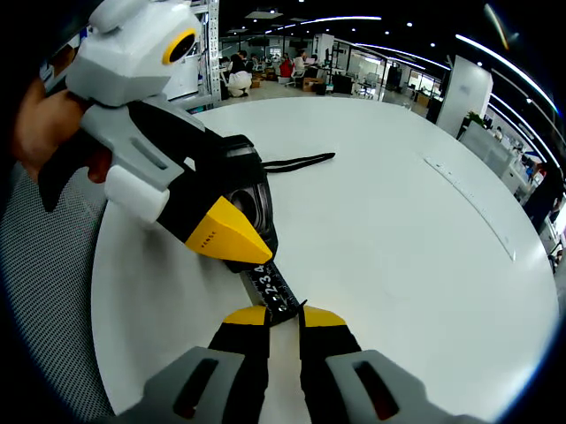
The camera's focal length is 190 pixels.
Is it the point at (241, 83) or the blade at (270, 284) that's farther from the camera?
the point at (241, 83)
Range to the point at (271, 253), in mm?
112 mm
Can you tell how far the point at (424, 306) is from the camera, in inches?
4.7 in
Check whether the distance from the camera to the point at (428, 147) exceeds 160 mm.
yep
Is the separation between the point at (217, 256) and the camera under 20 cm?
yep
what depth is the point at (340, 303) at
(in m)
0.127 m
